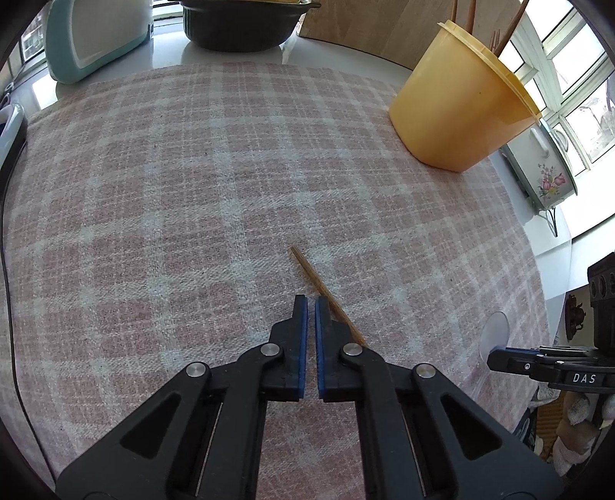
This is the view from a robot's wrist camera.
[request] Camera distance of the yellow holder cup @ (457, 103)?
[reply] 15.1 centimetres
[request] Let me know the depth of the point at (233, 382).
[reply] 6.0 centimetres
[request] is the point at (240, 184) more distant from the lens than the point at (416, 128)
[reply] no
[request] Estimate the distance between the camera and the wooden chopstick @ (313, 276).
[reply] 13.7 centimetres
